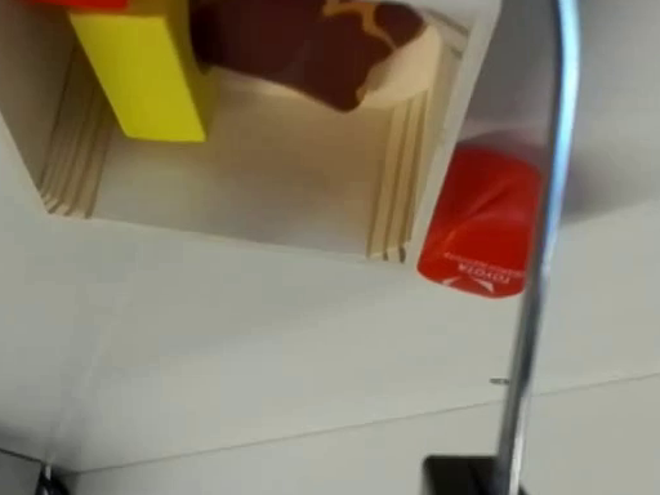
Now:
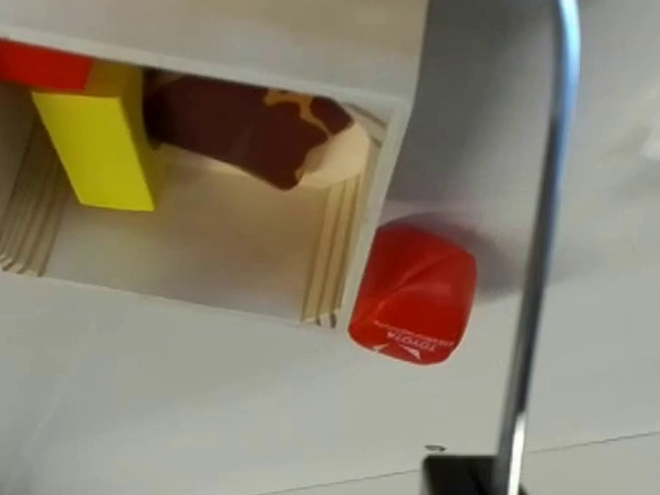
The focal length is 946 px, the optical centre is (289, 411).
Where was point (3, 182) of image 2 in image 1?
[43, 116]
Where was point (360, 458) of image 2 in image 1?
[421, 393]
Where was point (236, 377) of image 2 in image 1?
[292, 314]
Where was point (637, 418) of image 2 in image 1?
out of view
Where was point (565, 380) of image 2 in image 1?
[644, 308]
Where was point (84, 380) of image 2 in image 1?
[135, 322]
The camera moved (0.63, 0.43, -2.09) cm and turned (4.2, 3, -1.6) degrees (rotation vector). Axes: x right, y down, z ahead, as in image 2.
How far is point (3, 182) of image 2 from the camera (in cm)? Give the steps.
Same point in image 1: (43, 116)
Lens distortion: small
Corrected for the turn = (43, 116) rotated by (-4.2, -3, 1.6) degrees = (2, 179)
Shift in y = 179 − 182 = -3 px, too small to triangulate
Depth ≈ 33.0 cm
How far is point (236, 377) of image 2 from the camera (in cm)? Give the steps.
Same point in image 1: (292, 314)
Lens distortion: small
Corrected for the turn = (292, 314) rotated by (-4.2, -3, 1.6) degrees = (244, 383)
Shift in x = 244 − 236 = 8 px, too small to triangulate
Depth ≈ 56.7 cm
